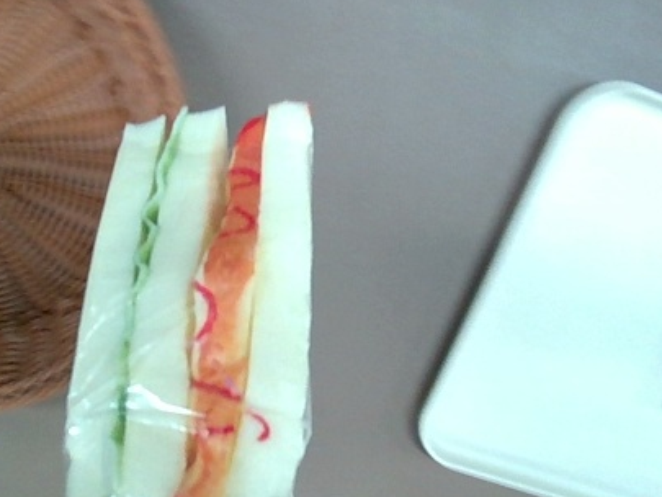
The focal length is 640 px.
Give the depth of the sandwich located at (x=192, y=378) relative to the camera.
12.0 cm or so.
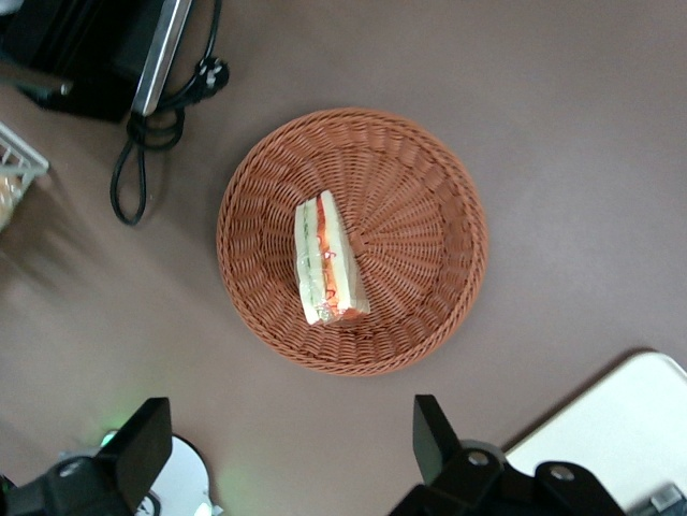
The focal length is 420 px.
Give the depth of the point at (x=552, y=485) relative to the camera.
9.4 cm or so.
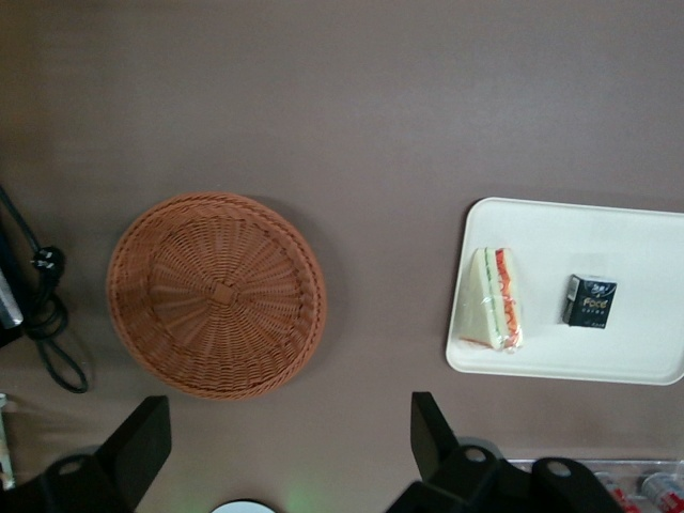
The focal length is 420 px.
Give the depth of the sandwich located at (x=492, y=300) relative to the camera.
56.6 cm or so.
